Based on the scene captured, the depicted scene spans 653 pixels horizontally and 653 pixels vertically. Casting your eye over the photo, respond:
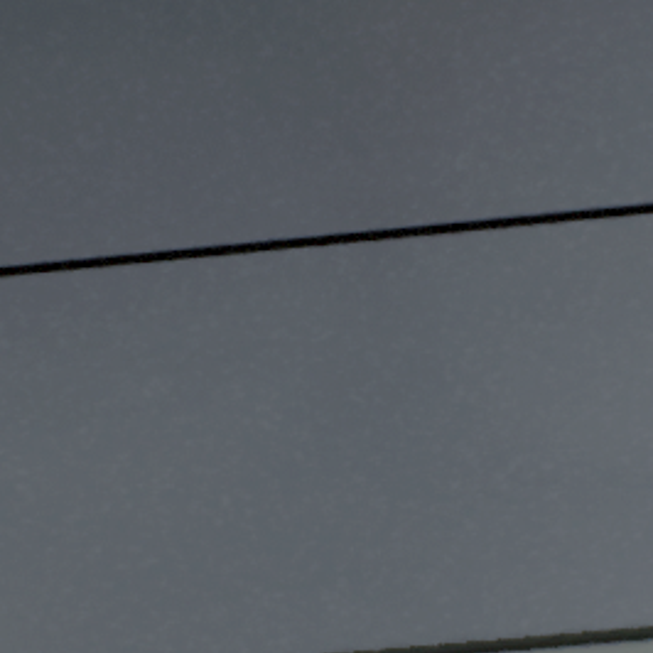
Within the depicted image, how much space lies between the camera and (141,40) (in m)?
0.67

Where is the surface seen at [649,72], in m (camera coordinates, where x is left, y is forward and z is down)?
(-0.26, 0.67, -0.20)

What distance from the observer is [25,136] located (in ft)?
2.23

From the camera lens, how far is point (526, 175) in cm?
68

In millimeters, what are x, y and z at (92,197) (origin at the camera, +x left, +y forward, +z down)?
(198, 686, -104)

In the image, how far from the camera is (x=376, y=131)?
676 millimetres

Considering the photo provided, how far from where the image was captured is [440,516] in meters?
0.73

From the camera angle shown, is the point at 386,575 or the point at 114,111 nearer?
the point at 114,111

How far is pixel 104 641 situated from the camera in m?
0.76

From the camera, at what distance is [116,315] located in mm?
703

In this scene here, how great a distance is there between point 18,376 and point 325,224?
1.01 feet

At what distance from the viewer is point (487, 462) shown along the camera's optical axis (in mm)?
722

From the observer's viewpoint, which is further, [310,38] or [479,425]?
[479,425]

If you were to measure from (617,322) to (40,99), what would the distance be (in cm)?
53

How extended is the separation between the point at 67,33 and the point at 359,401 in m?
0.39

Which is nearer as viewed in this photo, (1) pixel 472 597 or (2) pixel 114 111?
(2) pixel 114 111

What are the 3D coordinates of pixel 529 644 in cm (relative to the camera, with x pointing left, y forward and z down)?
(-20, 74, 31)

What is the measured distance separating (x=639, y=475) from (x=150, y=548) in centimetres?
47

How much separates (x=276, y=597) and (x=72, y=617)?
203 millimetres

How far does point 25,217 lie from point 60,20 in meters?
0.16

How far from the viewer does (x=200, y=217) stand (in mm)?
688
